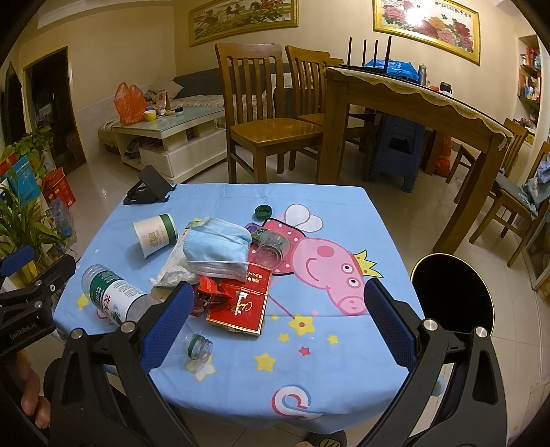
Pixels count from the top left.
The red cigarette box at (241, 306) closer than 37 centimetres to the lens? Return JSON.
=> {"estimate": true}
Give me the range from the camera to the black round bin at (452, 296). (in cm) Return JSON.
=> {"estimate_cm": 36.6}
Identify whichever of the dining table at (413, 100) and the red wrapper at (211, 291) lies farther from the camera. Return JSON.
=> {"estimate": "dining table"}
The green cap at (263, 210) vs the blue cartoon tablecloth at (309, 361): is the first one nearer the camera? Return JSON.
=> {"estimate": false}
